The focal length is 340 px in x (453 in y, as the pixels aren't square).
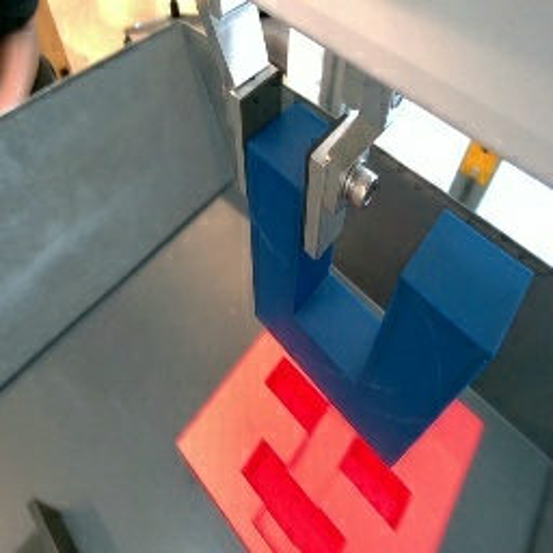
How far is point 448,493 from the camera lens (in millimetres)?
324

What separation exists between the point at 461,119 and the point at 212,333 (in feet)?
1.373

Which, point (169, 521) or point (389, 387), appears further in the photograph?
point (169, 521)

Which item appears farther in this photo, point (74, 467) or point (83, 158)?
point (83, 158)

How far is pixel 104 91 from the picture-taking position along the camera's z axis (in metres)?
0.485

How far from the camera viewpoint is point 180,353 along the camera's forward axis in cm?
44.5

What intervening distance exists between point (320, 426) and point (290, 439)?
0.122 ft

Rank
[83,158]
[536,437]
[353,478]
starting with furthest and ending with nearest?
[83,158] > [536,437] > [353,478]

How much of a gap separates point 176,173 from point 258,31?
43.6 centimetres

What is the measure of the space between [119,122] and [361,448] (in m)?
0.464

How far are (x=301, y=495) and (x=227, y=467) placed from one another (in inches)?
2.97

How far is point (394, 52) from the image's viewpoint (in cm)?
7.0

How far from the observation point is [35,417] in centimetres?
40.3

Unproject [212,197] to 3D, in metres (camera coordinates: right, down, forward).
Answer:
(-0.098, -0.100, 0.573)

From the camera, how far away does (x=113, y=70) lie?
49.2 centimetres

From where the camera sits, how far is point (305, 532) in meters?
0.314

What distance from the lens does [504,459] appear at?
392mm

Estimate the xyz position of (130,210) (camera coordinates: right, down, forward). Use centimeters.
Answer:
(-20.8, -7.3, 49.9)

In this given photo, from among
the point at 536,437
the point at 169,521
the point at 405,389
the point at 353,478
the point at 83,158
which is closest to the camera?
the point at 405,389

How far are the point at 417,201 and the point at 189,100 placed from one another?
1.235 feet

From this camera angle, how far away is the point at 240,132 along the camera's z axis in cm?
13.5

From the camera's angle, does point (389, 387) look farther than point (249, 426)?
No

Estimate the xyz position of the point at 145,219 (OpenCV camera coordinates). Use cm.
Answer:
(-18.9, -6.5, 51.1)
